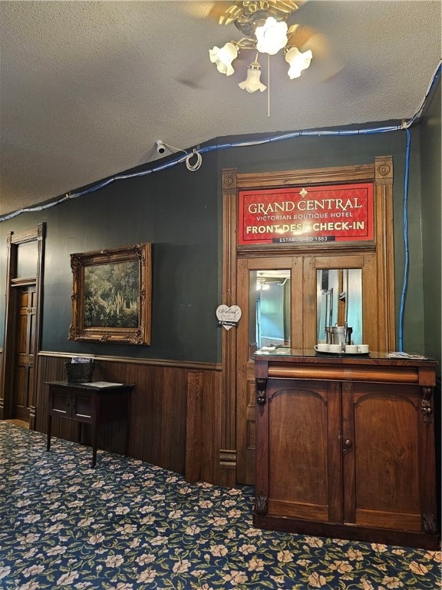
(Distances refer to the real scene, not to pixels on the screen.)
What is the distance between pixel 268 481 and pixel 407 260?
2.02 m

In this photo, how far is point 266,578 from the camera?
2088 mm

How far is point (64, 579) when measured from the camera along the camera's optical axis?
81.7 inches

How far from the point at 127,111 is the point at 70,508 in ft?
10.4

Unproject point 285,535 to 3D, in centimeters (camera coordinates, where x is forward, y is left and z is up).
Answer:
(252, -43, -158)

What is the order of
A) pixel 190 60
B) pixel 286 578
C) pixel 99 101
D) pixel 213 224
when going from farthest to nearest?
1. pixel 213 224
2. pixel 99 101
3. pixel 190 60
4. pixel 286 578

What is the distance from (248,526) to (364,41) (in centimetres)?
324

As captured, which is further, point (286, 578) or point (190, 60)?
point (190, 60)

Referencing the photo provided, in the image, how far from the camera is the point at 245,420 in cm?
342

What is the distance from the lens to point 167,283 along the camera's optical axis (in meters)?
3.92

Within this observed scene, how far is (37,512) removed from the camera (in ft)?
9.30

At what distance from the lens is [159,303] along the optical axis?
3.96m

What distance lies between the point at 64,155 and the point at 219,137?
66.1 inches

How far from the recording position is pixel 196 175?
378 centimetres

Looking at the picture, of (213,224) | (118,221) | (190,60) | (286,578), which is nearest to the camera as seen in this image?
(286,578)

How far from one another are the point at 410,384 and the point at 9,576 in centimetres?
258

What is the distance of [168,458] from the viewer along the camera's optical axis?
3719 mm

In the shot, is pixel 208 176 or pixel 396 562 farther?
pixel 208 176

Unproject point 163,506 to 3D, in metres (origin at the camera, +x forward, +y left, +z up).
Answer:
(2.93, 0.45, -1.63)

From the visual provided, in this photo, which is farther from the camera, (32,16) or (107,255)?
(107,255)

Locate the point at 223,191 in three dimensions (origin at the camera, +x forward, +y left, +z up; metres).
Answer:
(3.60, -0.03, 0.97)

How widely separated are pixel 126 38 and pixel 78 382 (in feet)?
10.8

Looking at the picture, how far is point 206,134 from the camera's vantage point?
353 centimetres
